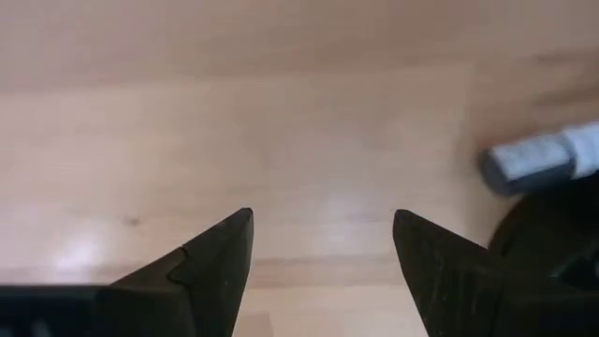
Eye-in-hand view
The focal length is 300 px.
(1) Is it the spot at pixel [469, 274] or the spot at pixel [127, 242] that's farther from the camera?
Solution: The spot at pixel [127, 242].
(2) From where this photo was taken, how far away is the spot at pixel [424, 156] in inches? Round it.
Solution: Roughly 5 in.
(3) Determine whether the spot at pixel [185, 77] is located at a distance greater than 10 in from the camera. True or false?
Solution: False.
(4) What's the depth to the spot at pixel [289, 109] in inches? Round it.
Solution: Roughly 4 in.
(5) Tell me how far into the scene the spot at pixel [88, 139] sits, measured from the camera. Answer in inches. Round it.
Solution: Roughly 5 in.
